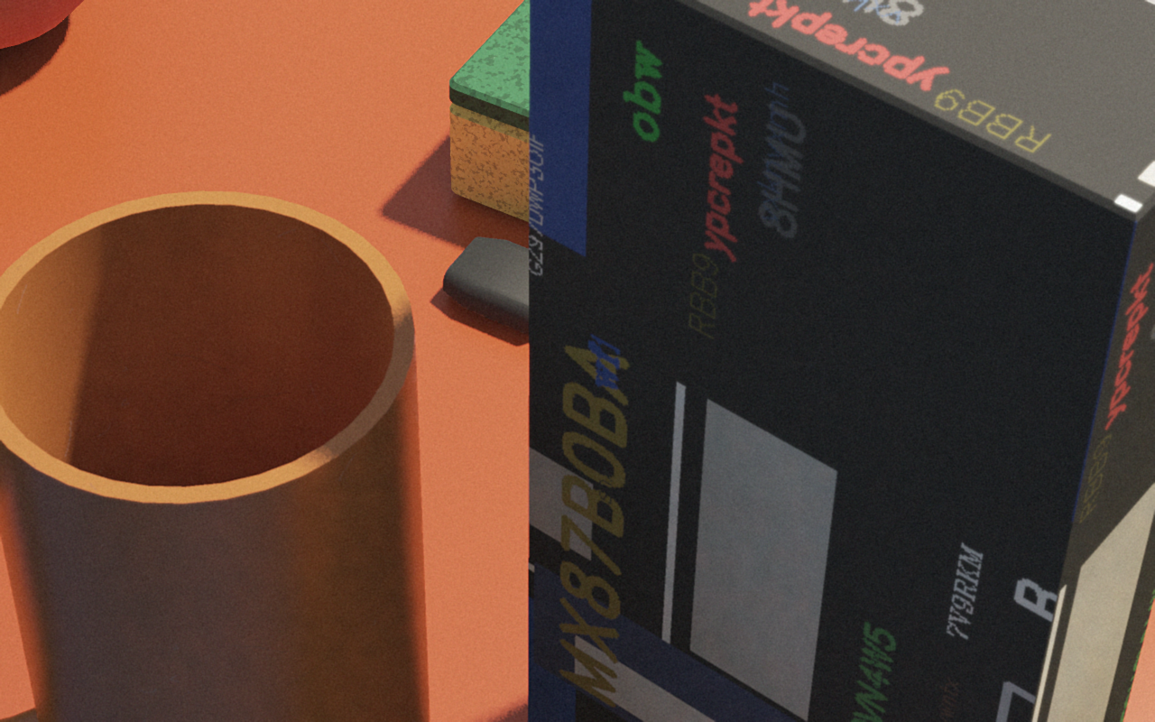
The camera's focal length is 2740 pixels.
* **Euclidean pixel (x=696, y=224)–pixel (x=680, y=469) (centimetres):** 4.9
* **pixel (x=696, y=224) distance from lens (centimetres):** 37.4
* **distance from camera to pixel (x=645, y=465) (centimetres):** 41.4
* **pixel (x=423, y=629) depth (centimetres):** 44.4
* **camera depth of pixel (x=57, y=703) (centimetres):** 42.7
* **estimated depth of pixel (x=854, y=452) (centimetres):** 38.0
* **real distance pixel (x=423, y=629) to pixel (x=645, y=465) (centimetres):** 5.4
